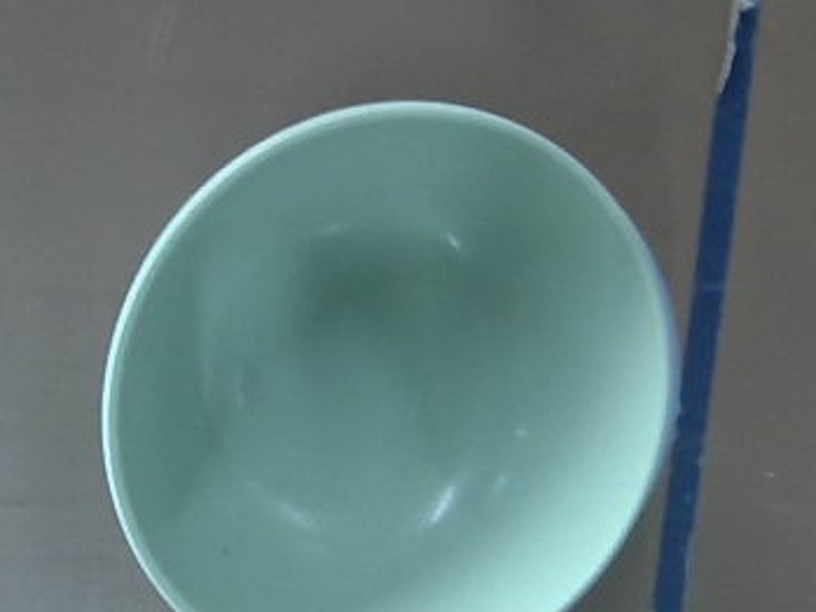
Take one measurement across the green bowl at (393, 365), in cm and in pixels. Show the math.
Physical size: about 13.4 cm
Edge pixels: (158, 243), (615, 548)
Size in pixels = sqrt((615 - 158)^2 + (548 - 243)^2) = 549 px
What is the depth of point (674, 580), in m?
0.34
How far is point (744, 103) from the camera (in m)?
0.31
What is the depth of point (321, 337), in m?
0.30
